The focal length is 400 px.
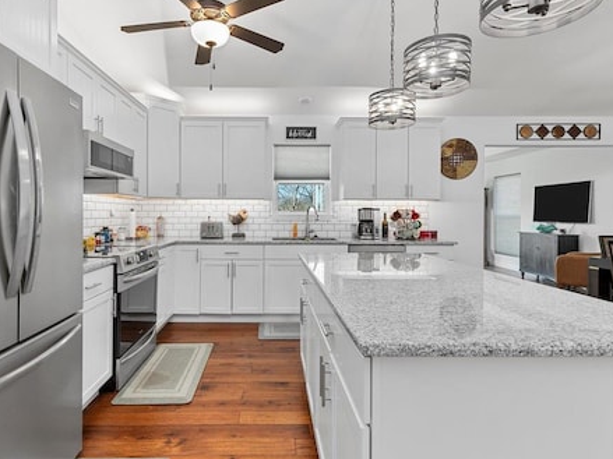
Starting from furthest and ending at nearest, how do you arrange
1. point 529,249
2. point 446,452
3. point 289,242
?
point 529,249 → point 289,242 → point 446,452

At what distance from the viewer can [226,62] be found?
4.34 m

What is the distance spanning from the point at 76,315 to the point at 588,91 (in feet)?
19.7

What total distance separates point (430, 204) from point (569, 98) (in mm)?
2094

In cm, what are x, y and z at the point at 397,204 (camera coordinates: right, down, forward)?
(118, -34, 546)

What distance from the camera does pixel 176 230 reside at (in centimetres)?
512

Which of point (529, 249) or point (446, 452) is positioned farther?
point (529, 249)

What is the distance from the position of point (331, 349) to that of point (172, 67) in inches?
154

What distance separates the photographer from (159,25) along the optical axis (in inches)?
110

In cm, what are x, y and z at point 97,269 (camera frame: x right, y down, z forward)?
(-131, 25, 241)

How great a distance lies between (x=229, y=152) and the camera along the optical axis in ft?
15.9

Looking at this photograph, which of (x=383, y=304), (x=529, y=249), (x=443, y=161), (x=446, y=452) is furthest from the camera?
(x=529, y=249)

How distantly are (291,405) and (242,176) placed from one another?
294 cm

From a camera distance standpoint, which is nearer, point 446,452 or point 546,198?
point 446,452

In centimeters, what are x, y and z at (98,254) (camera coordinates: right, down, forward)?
(-153, 18, 283)

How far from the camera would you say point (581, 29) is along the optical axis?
14.0 feet

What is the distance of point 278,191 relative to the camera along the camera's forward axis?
531 centimetres

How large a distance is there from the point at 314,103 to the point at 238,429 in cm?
394

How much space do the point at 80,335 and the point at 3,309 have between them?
0.68 meters

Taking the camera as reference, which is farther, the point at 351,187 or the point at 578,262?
the point at 578,262

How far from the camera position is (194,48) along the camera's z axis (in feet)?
13.7

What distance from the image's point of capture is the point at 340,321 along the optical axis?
134 centimetres

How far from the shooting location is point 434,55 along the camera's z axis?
1988mm
